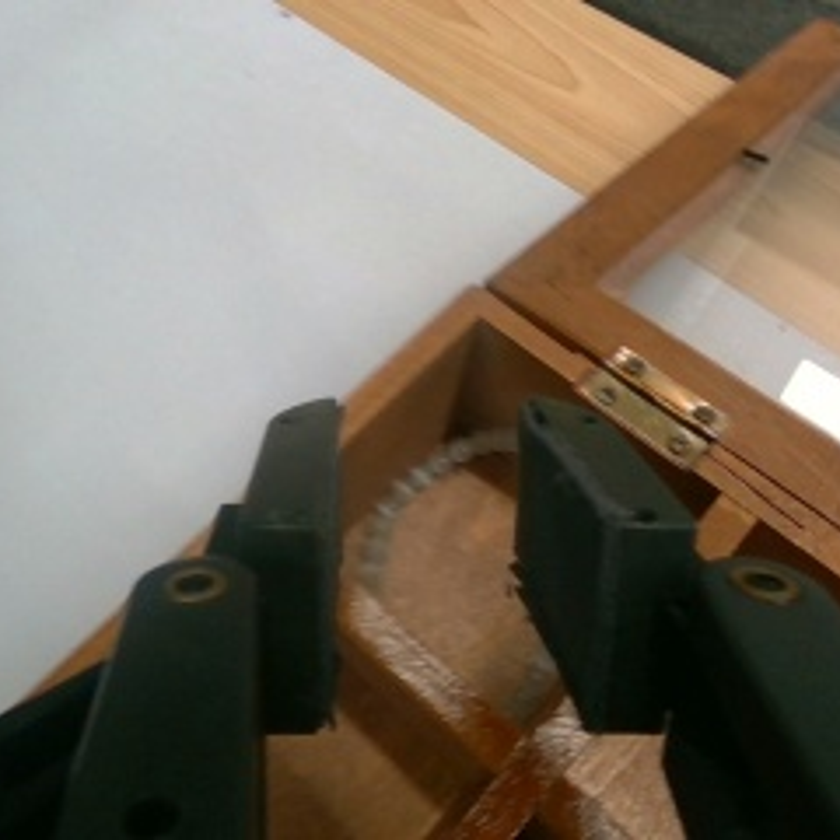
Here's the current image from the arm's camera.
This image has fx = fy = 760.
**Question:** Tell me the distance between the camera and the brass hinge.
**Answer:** 14.5 cm

